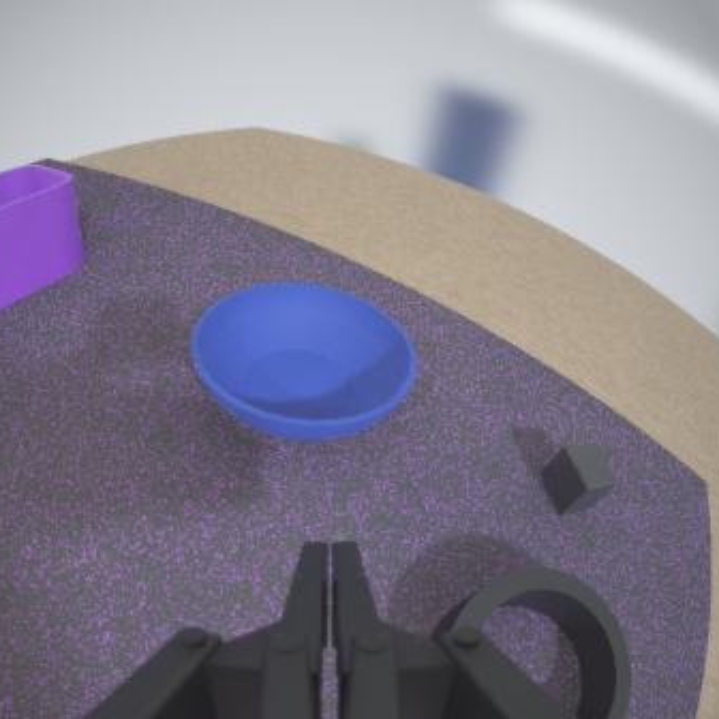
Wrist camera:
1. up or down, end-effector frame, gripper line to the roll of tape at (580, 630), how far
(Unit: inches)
Aligning the fingers with the roll of tape, as seen in the wrist camera, takes a vertical move of 2.4 inches down.
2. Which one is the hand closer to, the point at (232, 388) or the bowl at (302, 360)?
Comparing the point at (232, 388) with the bowl, the fingertips are nearer to the point at (232, 388).
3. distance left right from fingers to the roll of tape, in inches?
Compared with the fingertips, the roll of tape sits off to the side by 4.6 inches right.
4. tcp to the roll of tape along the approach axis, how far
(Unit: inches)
Counting only the direction the gripper points, the roll of tape is ahead of the jaw tips by 1.3 inches.
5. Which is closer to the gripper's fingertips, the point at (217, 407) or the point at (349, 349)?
Comparing the point at (217, 407) with the point at (349, 349), the fingertips are nearer to the point at (217, 407).
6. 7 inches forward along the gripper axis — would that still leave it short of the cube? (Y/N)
N
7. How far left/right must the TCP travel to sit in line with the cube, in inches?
The TCP must translate sideways to align with the cube, by 5.2 inches right.
